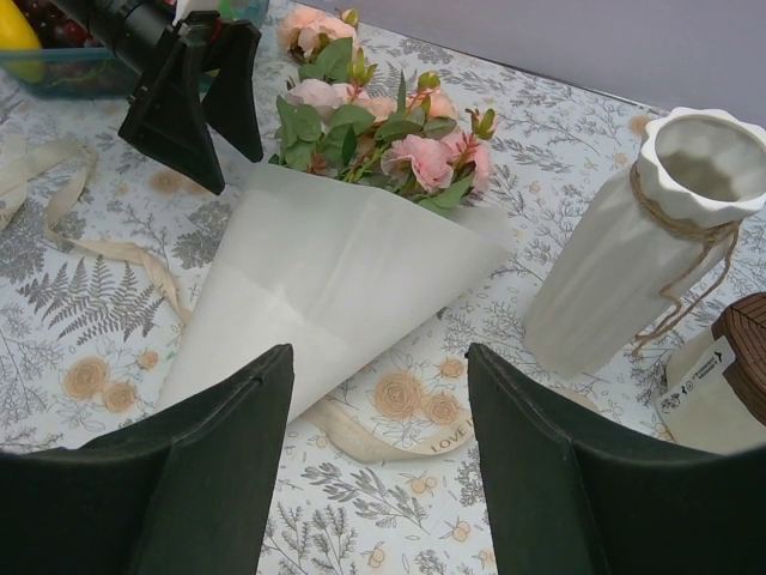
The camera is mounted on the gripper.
**Question:** If you crop this photo a little at a time from the top edge, which of the pink rose at <415, 152> or the brown lid at <740, 322> gets cut off first?
(A) the pink rose (B) the brown lid
**Answer:** A

**Question:** Turned a quarter turn counterclockwise, would the pink rose at <415, 152> sit above the brown lid at <740, 322> in the picture?
(A) no (B) yes
**Answer:** A

**Question:** If the arms must not cross, with one working from the image's left and the other from its right, which object goes to the right arm, the brown lid at <740, 322> or the pink rose at <415, 152>?
(A) the brown lid (B) the pink rose
**Answer:** A

**Question:** Which side edge of the frame is the vase at <700, 164> closest to: left or right?
(A) left (B) right
**Answer:** B

